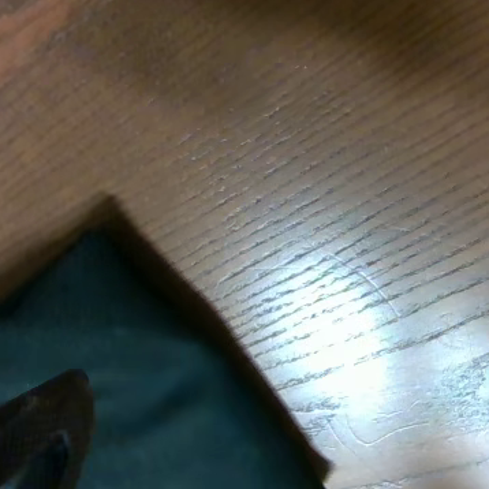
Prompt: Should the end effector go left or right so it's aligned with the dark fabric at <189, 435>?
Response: I'm going with left.

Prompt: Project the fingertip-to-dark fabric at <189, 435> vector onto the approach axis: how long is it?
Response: Close to 7.9 centimetres.

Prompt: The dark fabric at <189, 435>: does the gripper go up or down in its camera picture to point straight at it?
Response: Camera frame says down.

